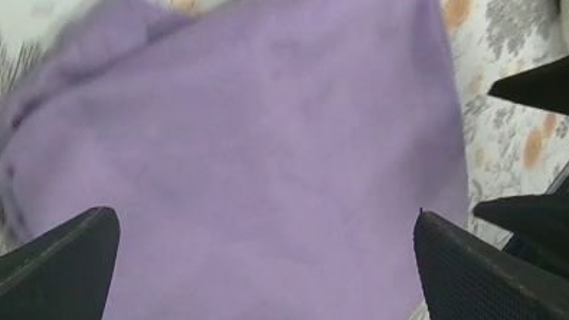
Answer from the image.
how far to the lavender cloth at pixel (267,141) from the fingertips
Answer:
Roughly 4.2 in.
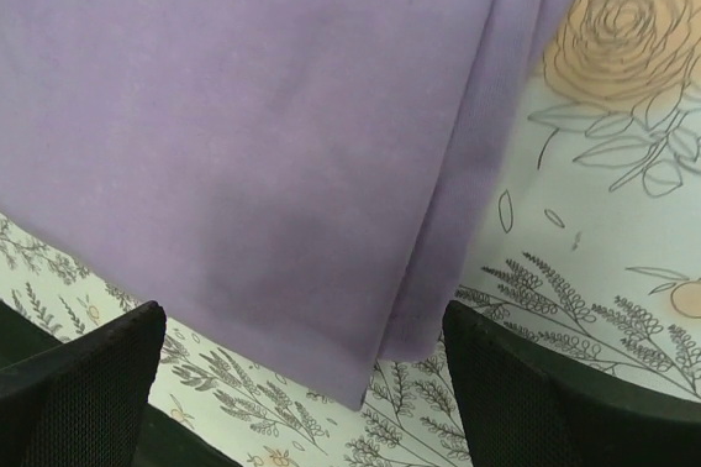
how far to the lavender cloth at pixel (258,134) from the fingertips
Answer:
Roughly 2.3 in.
